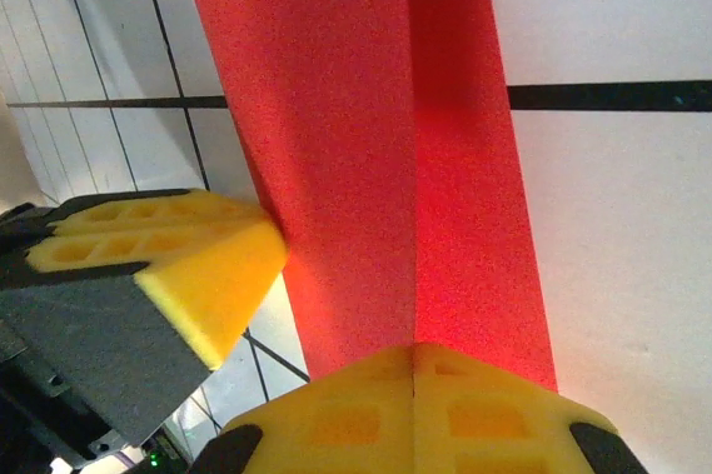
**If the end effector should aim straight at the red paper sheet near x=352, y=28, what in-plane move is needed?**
1.1 cm to the left, then 5.8 cm up

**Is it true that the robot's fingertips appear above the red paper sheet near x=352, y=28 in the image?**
no

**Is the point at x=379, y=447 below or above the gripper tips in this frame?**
below

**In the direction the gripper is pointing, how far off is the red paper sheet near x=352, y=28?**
3.1 cm

